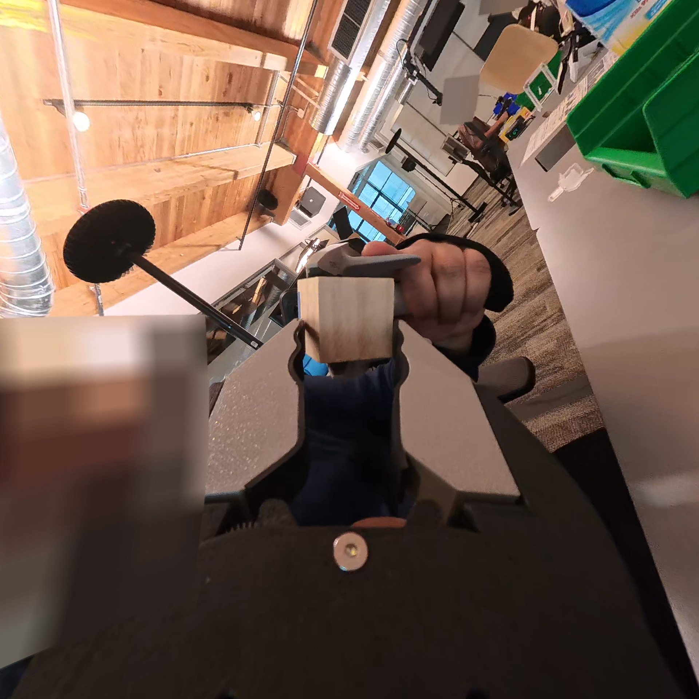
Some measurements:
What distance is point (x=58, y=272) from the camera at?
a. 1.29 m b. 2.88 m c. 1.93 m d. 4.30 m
b. 2.88 m
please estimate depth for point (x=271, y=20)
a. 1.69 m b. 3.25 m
b. 3.25 m
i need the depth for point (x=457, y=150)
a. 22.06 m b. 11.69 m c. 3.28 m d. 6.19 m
c. 3.28 m
